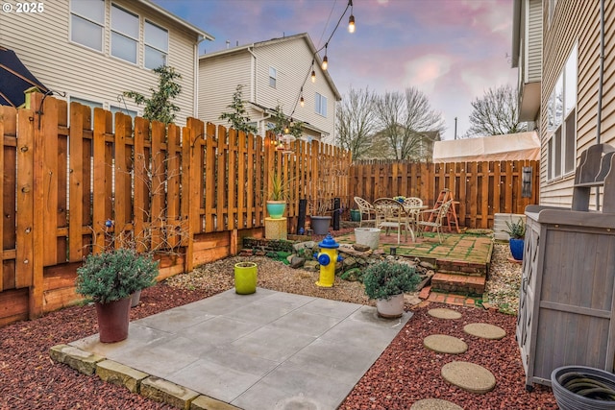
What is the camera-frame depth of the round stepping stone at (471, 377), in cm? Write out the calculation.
Edges: (441, 367), (495, 385)
Actual size across the view ≈ 37.0 cm
Size in pixels = sqrt((495 - 441)^2 + (385 - 367)^2) = 57 px
Focal length ≈ 350 px
Distance = focal length * actual size / size in pixels = 350 * 37.0 / 57 = 227.2 cm
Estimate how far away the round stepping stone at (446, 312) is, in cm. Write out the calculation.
Edges: (427, 312), (461, 315)
Actual size across the view ≈ 34.4 cm
Size in pixels = sqrt((461 - 427)^2 + (315 - 312)^2) = 34 px
Distance = focal length * actual size / size in pixels = 350 * 34.4 / 34 = 354.1 cm
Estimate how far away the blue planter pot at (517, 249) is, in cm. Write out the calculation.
Edges: (516, 238), (516, 260)
Actual size across the view ≈ 33.6 cm
Size in pixels = 260 - 238 = 22 px
Distance = focal length * actual size / size in pixels = 350 * 33.6 / 22 = 534.5 cm
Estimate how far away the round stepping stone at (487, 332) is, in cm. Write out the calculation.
Edges: (463, 327), (506, 335)
Actual size across the view ≈ 38.0 cm
Size in pixels = sqrt((506 - 463)^2 + (335 - 327)^2) = 44 px
Distance = focal length * actual size / size in pixels = 350 * 38.0 / 44 = 302.3 cm
